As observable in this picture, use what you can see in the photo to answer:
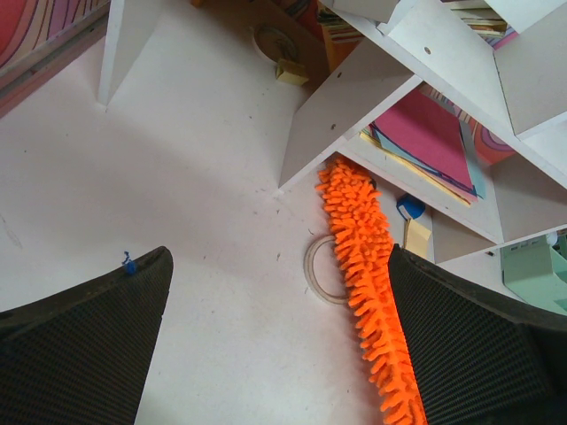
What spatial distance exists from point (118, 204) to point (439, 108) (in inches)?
19.03

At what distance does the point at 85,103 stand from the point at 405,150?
384mm

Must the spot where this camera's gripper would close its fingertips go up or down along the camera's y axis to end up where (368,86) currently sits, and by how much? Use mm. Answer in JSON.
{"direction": "up", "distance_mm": 153}

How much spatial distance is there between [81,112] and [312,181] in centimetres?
31.0

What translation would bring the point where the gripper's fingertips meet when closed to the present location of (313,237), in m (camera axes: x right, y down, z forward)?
(0.043, 0.018, 0.334)

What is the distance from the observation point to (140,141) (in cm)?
40.5

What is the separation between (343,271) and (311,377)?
0.477 feet

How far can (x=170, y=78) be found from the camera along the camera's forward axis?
1.519ft

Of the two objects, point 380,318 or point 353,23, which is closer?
point 353,23

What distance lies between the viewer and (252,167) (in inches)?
18.75

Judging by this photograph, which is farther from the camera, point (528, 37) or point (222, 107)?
point (222, 107)

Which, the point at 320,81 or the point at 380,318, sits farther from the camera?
the point at 320,81

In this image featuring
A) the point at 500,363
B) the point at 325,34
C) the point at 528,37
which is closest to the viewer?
the point at 500,363

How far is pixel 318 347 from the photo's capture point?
422 mm

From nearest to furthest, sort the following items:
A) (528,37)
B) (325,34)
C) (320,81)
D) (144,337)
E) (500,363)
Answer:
(500,363), (144,337), (528,37), (325,34), (320,81)

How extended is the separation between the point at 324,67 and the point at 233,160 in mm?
323

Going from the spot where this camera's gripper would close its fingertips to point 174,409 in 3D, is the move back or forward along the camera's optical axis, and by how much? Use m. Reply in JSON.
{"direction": "forward", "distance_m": 0.170}

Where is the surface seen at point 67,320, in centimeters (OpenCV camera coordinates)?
(-4.9, 2.5, 7.9)

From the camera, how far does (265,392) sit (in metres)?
0.368

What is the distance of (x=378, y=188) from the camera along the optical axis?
1.978 feet

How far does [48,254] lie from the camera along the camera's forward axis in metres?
0.315

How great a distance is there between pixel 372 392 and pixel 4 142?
494mm

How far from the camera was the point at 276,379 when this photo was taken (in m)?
0.380

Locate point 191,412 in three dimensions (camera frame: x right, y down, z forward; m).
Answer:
(-0.087, 0.189, 0.326)

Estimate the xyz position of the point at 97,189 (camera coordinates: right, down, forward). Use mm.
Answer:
(-193, -23, 360)

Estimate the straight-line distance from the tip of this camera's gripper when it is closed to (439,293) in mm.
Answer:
69

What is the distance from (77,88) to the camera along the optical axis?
391 mm
